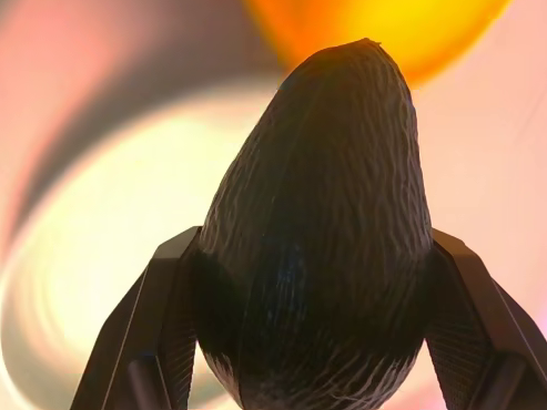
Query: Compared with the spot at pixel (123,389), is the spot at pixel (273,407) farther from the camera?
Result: yes
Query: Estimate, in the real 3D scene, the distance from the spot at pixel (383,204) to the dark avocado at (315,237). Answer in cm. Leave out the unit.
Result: 1.7
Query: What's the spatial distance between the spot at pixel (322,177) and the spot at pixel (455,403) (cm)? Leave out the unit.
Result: 6.2
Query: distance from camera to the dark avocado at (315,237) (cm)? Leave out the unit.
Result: 9.4
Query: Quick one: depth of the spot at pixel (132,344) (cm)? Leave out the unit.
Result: 8.8
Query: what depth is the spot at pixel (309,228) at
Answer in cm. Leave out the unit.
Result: 9.4
